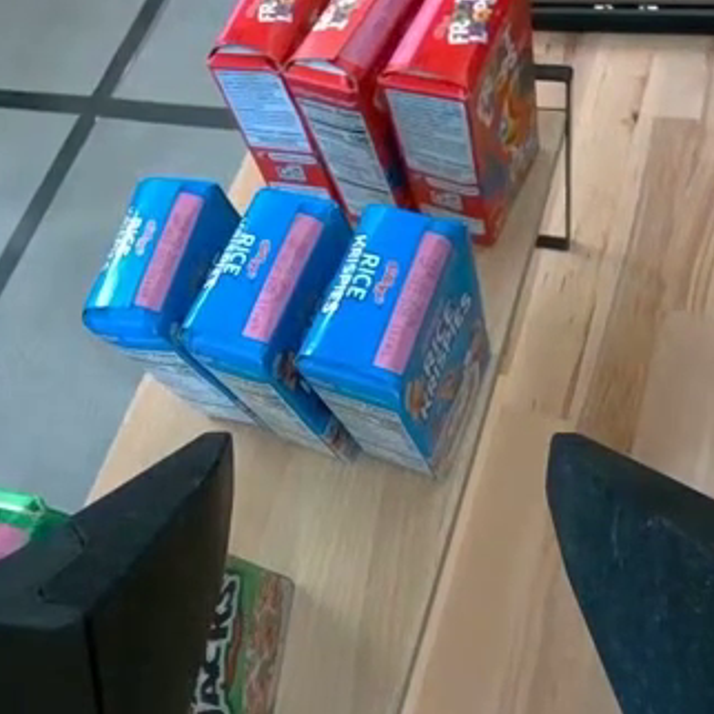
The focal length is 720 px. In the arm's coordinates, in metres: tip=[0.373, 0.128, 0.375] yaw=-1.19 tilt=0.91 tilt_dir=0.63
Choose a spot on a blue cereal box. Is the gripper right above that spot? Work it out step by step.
Blue cereal box: pixel (391, 360)
Spot straight below the gripper: (551, 677)
Gap right in the picture ≈ -0.026 m
Gap up in the picture ≈ 0.078 m
Picture right, in the arm's axes = (cos(yaw), sin(yaw)) = (cos(-1.19), sin(-1.19)) = (0.372, -0.928)
Picture up, in the arm's axes = (-sin(yaw), cos(yaw)) = (0.928, 0.372)
Move = gap right × picture right + gap up × picture up = -0.026 × (0.372, -0.928) + 0.078 × (0.928, 0.372) = (0.063, 0.053) m
Goal = tip + move = (0.373, 0.128) + (0.063, 0.053) = (0.436, 0.181) m
Distance to move = √(0.063² + 0.053²) = 0.082 m
Lined up (within 0.02 m)? 0.082 ≥ 0.02, so no
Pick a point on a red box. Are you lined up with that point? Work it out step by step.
Red box: pixel (347, 47)
Spot straight below the gripper: (551, 677)
Gap right in the picture ≈ -0.036 m
Gap up in the picture ≈ 0.228 m
Picture right, in the arm's axes = (cos(yaw), sin(yaw)) = (cos(-1.19), sin(-1.19)) = (0.372, -0.928)
Picture up, in the arm's axes = (-sin(yaw), cos(yaw)) = (0.928, 0.372)
Move = gap right × picture right + gap up × picture up = -0.036 × (0.372, -0.928) + 0.228 × (0.928, 0.372) = (0.198, 0.118) m
Goal = tip + move = (0.373, 0.128) + (0.198, 0.118) = (0.571, 0.246) m
Distance to move = √(0.198² + 0.118²) = 0.230 m
Lined up (within 0.02 m)? 0.230 ≥ 0.02, so no
